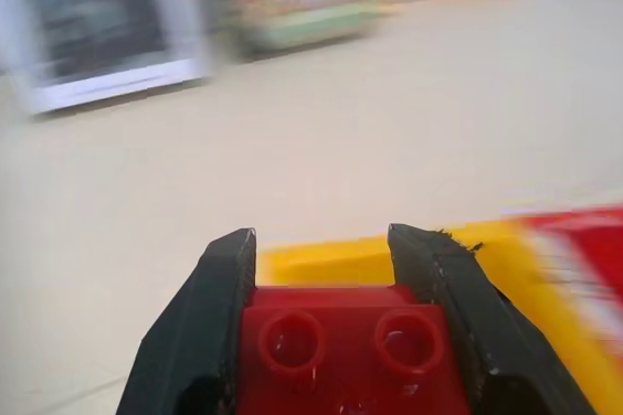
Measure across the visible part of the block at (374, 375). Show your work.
Actual size ≈ 3.2 cm
Edge pixels: (240, 375), (458, 375)
Size in the image = 458 - 240 = 218 px
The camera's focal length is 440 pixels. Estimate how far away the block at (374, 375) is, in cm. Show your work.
Distance = focal length × actual size / size in the image = 440 × 3.2 / 218 = 6.5 cm
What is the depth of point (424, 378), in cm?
6.3
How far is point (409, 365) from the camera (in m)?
0.063
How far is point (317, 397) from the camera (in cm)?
6.3
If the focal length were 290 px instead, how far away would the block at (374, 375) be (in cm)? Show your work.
Distance = focal length × actual size / size in the image = 290 × 3.2 / 218 = 4.3 cm
